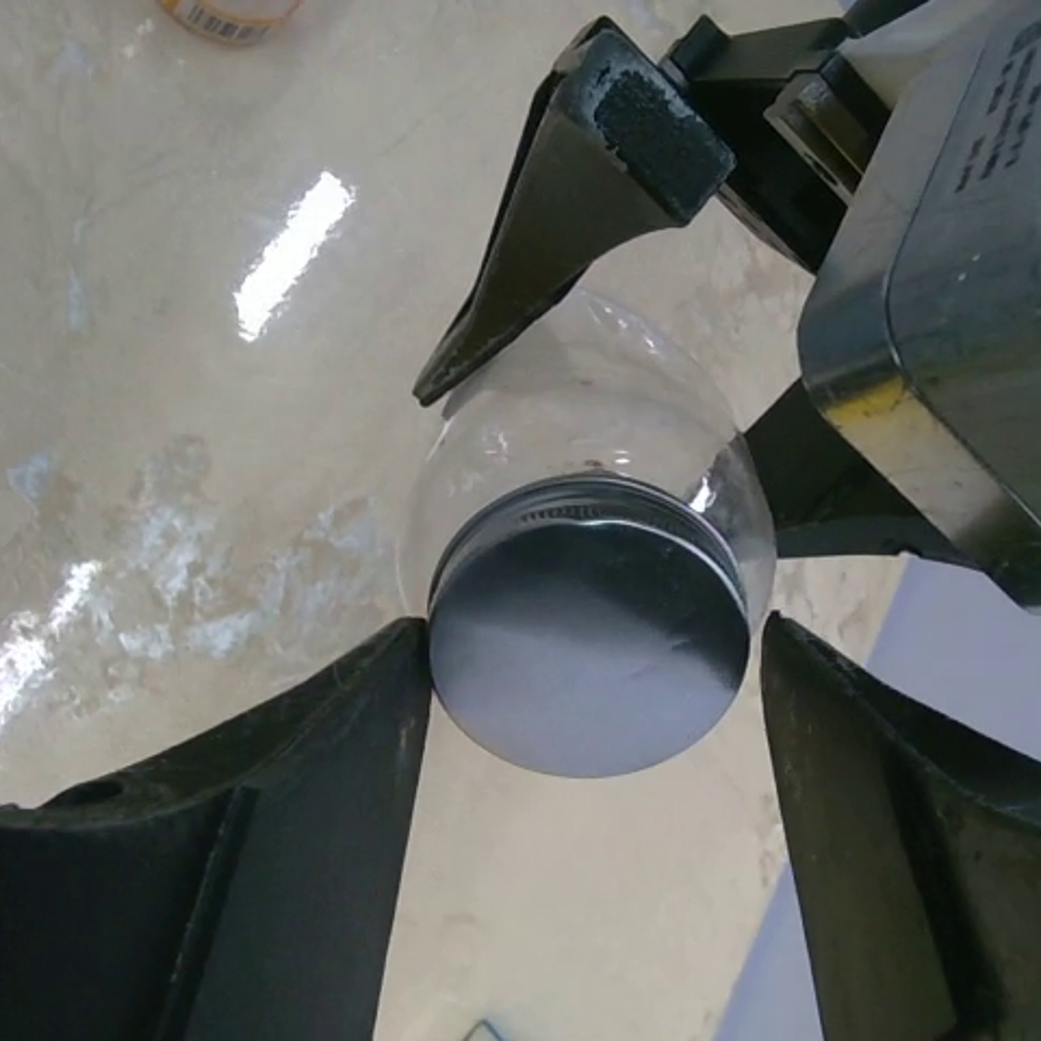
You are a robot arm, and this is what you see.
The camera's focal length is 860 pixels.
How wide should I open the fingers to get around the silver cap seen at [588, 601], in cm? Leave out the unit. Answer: 5.1
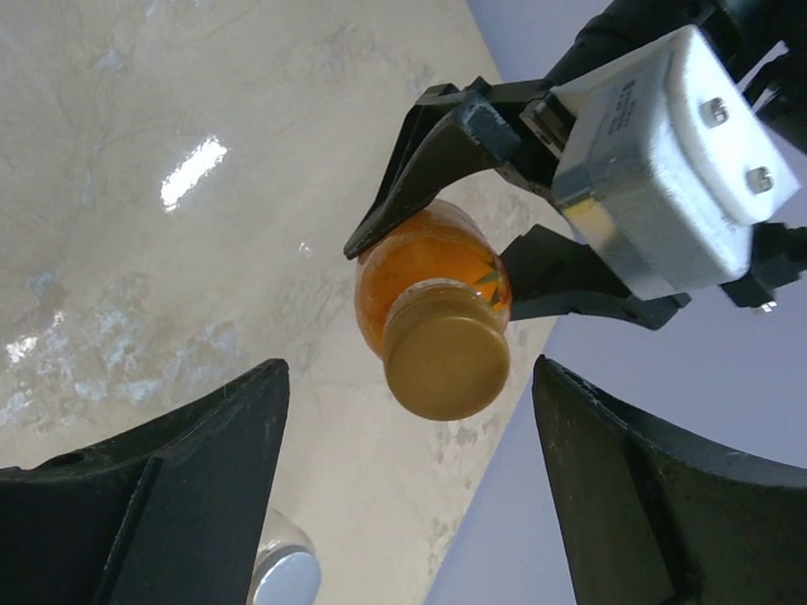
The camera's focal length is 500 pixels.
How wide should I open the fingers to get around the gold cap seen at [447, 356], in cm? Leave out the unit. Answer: 3.8
